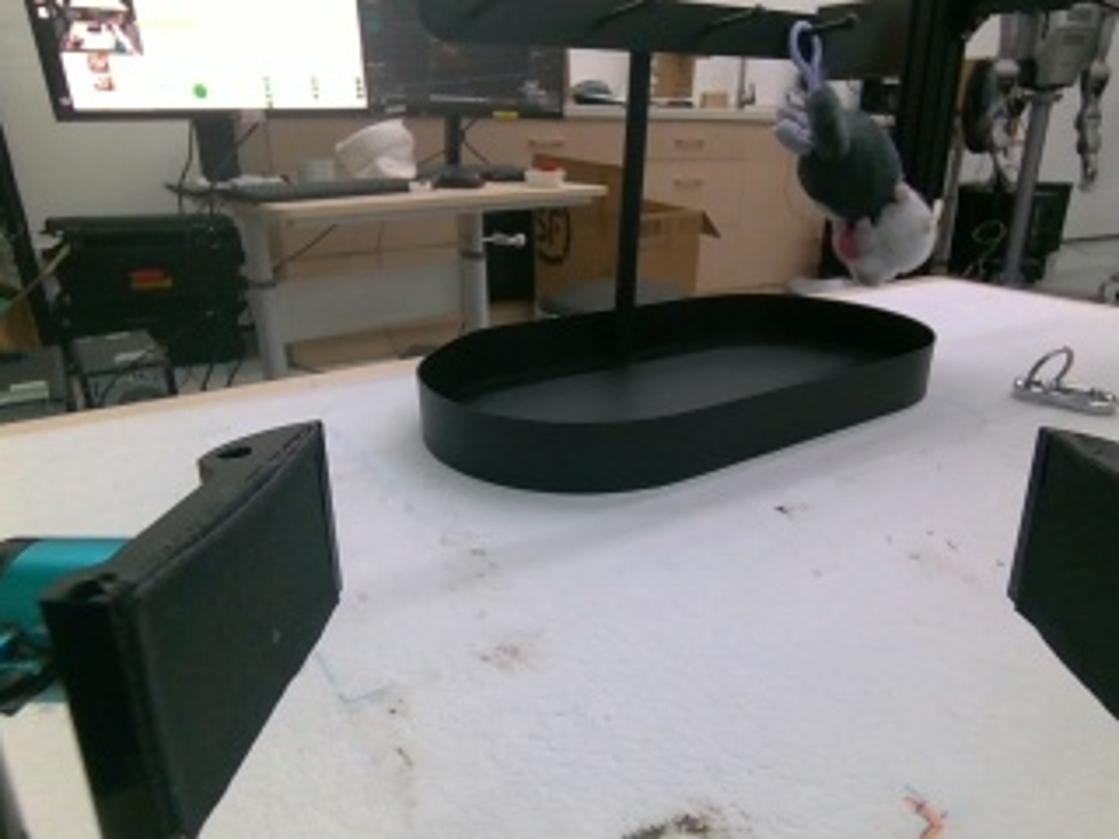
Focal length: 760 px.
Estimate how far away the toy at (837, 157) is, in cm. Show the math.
Actual span ~ 5.2 cm
Endpoints: (801, 182), (880, 130)
Span in the image = sqrt((880 - 801)**2 + (182 - 130)**2) = 95 px
Depth = focal length * actual span / span in the image = 760 * 5.2 / 95 = 41.6 cm
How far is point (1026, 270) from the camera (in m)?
3.683
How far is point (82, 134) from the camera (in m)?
2.431
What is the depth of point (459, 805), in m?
0.164
